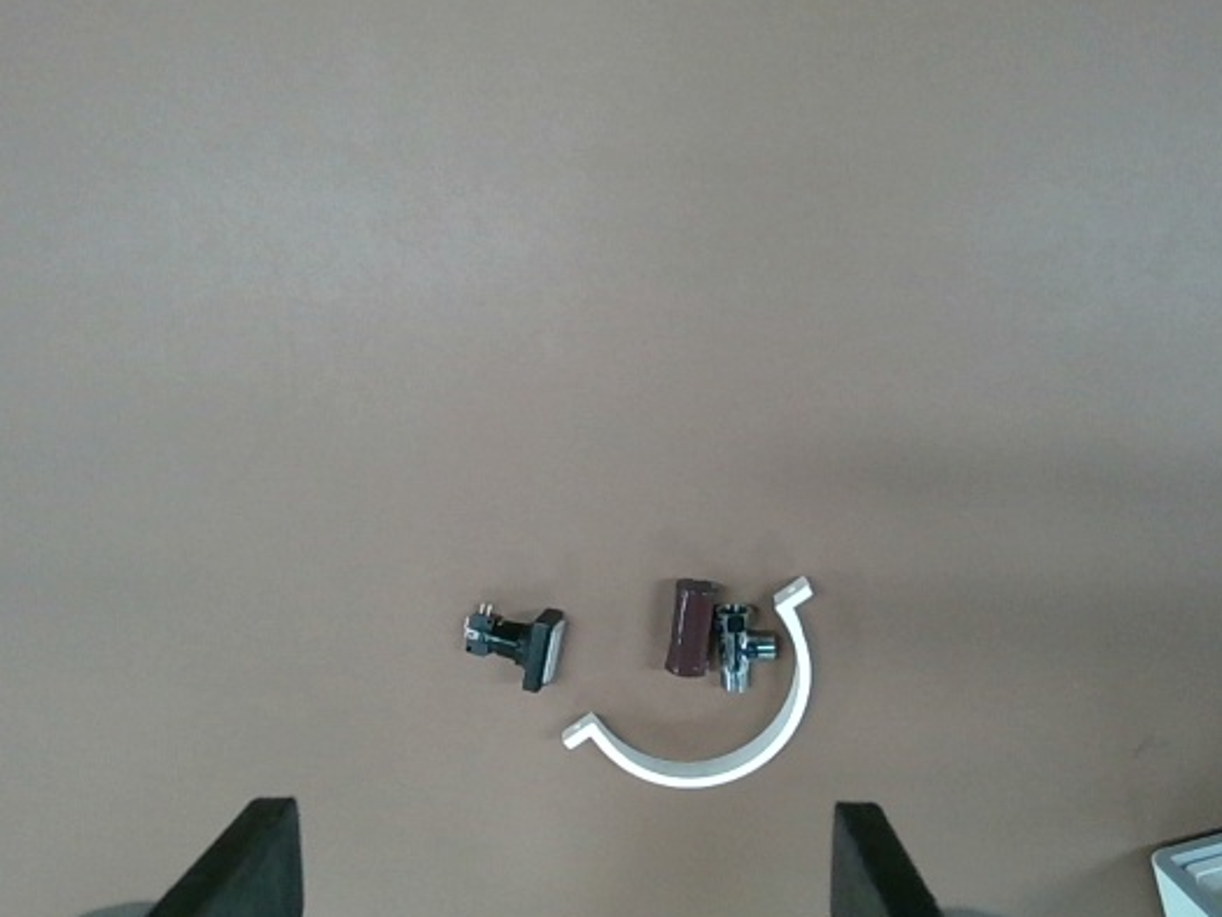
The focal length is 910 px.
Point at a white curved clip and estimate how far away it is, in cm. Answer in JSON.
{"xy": [775, 736], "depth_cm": 61.5}
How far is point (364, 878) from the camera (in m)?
0.666
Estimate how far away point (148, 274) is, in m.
0.582
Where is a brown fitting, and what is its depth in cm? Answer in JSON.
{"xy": [686, 633], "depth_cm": 60.1}
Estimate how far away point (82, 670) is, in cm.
63.9
